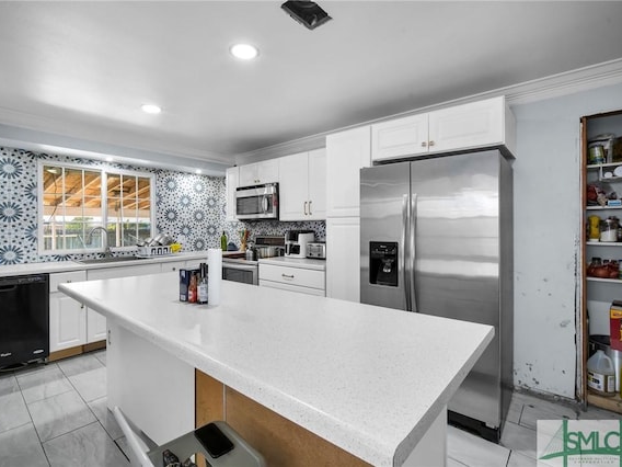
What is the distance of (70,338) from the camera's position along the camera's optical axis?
3147 mm

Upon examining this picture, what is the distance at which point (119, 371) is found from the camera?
2.02 metres

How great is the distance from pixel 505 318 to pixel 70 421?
10.0 ft

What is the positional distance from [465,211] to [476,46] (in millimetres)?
1000

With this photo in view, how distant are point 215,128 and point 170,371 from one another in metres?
2.73

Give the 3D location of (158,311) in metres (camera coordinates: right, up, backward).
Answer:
(-0.64, -0.33, -1.32)

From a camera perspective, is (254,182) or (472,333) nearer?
(472,333)

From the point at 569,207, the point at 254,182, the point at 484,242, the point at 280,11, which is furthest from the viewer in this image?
the point at 254,182

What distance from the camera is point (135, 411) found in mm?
1838

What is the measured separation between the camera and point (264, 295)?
1.68 metres

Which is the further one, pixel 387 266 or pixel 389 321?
pixel 387 266

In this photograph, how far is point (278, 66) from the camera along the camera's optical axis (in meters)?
2.19

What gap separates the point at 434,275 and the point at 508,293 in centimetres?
59

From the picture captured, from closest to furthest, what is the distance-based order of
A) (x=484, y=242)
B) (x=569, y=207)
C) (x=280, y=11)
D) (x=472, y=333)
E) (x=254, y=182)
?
(x=472, y=333), (x=280, y=11), (x=484, y=242), (x=569, y=207), (x=254, y=182)

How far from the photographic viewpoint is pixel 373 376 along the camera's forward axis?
773 mm

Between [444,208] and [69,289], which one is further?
[444,208]

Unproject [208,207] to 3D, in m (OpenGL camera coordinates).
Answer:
(-1.62, 0.40, -5.00)

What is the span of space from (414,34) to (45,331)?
12.8ft

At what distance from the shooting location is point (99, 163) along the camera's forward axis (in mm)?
3860

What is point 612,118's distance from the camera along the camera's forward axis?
2.38 metres

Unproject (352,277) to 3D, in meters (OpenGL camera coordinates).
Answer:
(0.36, -0.39, -2.86)

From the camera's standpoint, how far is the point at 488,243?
6.79 feet

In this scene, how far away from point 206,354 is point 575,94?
3031mm
